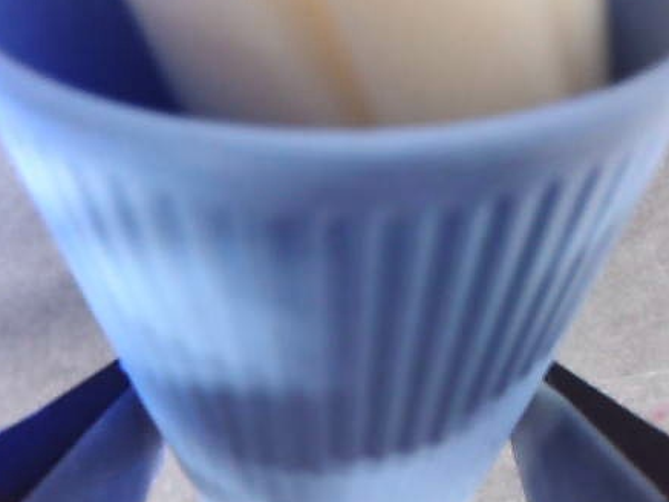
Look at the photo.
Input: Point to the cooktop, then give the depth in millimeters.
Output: The camera can't see the cooktop from here.
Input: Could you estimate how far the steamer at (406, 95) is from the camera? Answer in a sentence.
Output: I can't see the steamer here.
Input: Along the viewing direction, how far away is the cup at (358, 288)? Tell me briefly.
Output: 57 millimeters.
